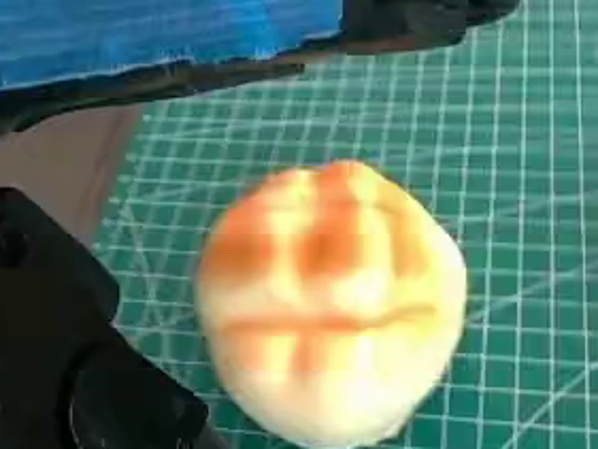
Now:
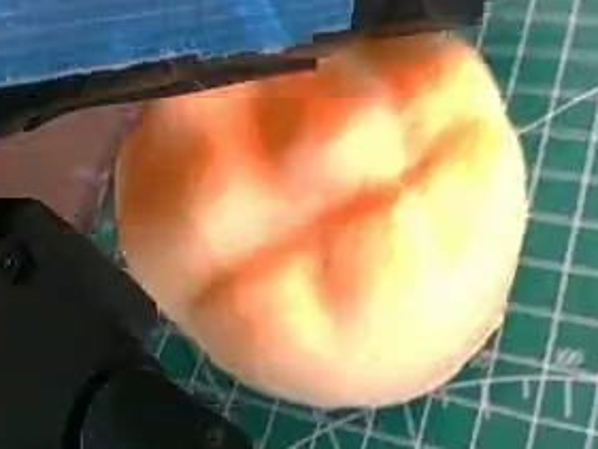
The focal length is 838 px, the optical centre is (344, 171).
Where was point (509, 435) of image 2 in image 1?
out of view
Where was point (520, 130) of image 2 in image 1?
hidden
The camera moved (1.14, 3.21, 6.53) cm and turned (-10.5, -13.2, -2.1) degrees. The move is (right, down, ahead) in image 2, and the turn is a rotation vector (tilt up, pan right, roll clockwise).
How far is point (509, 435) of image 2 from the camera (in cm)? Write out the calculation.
In image 1: out of view, so can't triangulate
Depth ≈ 14.7 cm
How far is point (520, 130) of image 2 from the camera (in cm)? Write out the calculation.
In image 1: hidden, so can't triangulate
Depth ≈ 17.5 cm
